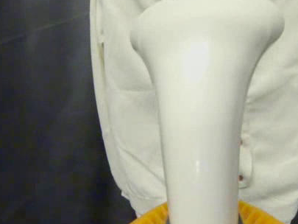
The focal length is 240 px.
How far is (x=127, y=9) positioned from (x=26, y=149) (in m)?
0.413

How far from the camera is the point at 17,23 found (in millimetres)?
472

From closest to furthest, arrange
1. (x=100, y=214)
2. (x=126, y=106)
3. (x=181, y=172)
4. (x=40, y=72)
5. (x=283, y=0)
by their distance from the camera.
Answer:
(x=181, y=172), (x=283, y=0), (x=126, y=106), (x=40, y=72), (x=100, y=214)

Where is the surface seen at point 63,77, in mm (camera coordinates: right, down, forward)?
(-216, -93, 570)

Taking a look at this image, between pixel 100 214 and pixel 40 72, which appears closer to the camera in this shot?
pixel 40 72

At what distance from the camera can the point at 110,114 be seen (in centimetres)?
44.7

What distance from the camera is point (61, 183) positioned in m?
0.571

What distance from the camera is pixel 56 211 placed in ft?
1.828

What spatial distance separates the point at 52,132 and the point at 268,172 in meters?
0.483

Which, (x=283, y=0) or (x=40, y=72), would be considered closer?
(x=283, y=0)

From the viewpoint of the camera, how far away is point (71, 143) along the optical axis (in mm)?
589

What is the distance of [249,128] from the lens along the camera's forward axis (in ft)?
1.207

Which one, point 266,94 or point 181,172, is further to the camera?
point 266,94

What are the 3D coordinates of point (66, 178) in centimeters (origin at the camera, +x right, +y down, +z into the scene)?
(-22.1, 19.3, 58.1)

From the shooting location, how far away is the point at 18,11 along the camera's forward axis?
468mm

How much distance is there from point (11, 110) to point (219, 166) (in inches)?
20.70

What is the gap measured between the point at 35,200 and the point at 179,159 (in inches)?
22.45

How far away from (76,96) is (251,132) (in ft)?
1.396

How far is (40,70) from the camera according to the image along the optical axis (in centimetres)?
53.1

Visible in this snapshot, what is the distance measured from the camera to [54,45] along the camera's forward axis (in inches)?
21.57

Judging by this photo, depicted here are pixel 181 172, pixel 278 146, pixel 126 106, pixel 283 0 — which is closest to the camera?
pixel 181 172

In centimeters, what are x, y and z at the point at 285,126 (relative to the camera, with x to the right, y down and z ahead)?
(21.8, 2.9, 34.5)

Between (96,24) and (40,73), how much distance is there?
0.710 ft
